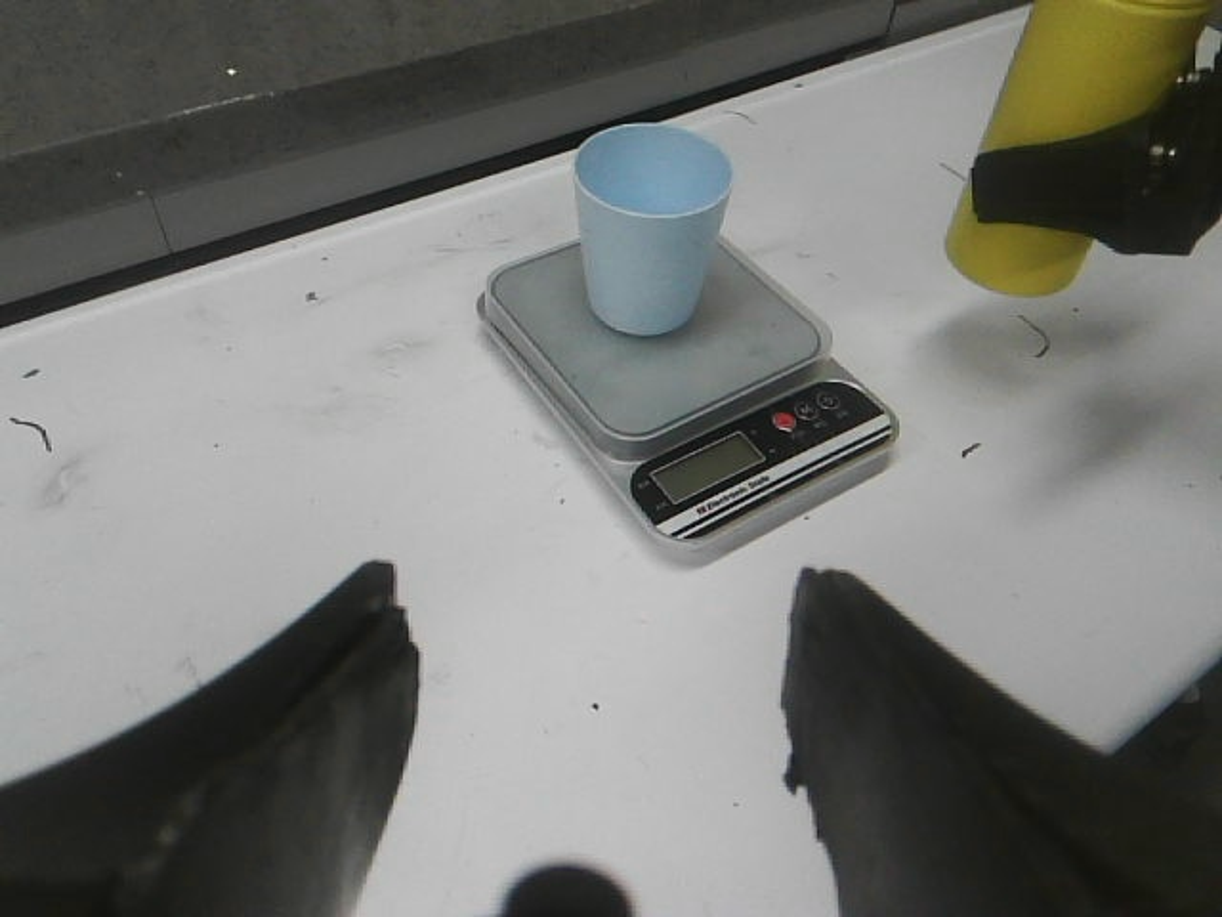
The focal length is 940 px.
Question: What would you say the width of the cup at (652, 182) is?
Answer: roughly 6.4 centimeters

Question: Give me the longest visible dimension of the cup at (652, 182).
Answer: roughly 10.1 centimeters

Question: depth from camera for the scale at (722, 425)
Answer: roughly 45.8 centimeters

